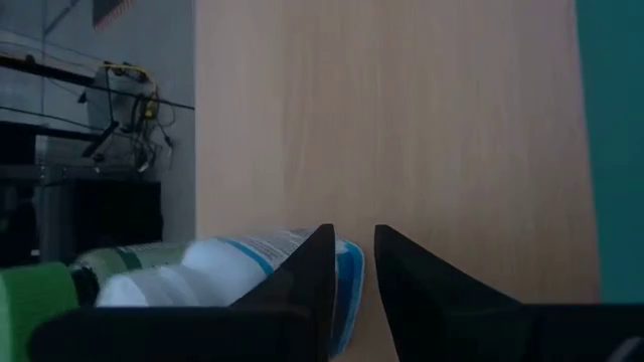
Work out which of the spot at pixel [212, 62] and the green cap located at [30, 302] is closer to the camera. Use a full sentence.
Of the spot at pixel [212, 62] and the green cap located at [30, 302], the camera is closer to the green cap located at [30, 302].
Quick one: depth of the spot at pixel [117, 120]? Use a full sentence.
The spot at pixel [117, 120] lies at roughly 255.4 cm from the camera.
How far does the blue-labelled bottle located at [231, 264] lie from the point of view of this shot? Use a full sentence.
Looking through the camera, the blue-labelled bottle located at [231, 264] is about 9.6 cm away.
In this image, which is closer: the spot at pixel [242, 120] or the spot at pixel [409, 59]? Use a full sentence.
From the camera's viewpoint, the closer of the spot at pixel [242, 120] and the spot at pixel [409, 59] is the spot at pixel [409, 59].
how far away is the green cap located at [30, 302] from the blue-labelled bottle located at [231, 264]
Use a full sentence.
In the real scene, the blue-labelled bottle located at [231, 264] and the green cap located at [30, 302] are separated by 6.1 cm, point to point.
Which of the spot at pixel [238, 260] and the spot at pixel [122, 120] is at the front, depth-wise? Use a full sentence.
Between the spot at pixel [238, 260] and the spot at pixel [122, 120], the one that comes first in depth is the spot at pixel [238, 260].
